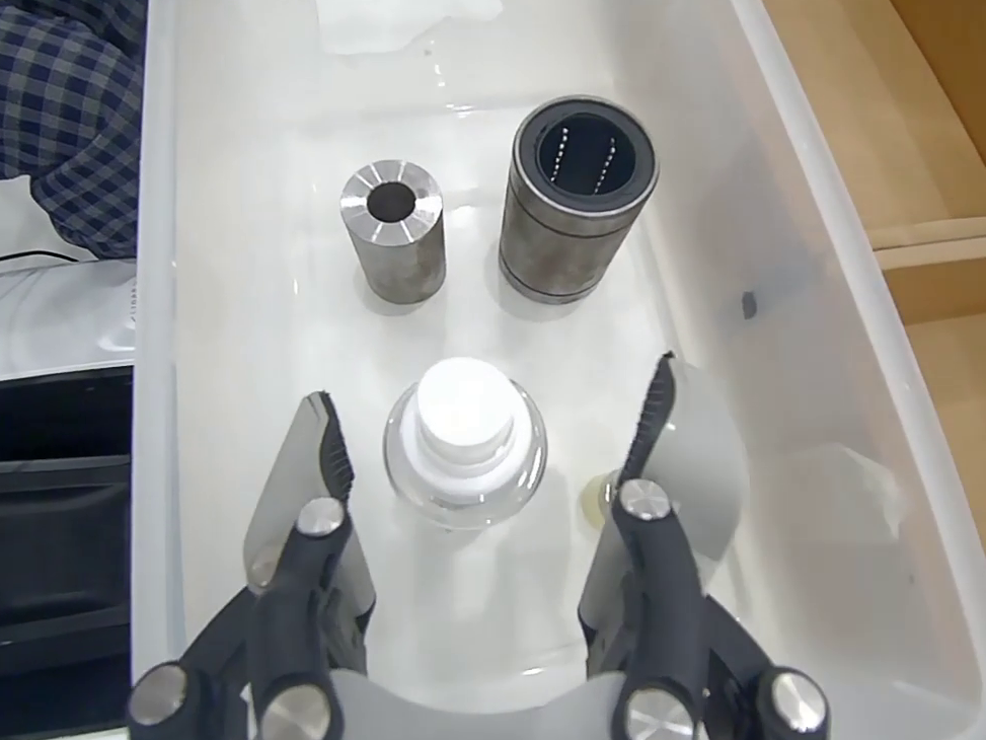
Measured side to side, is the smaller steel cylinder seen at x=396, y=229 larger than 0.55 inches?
yep
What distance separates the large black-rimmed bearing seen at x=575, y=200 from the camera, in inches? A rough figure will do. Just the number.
6
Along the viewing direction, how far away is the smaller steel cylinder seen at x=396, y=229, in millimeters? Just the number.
176
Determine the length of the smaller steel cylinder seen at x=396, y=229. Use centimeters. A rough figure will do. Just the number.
6
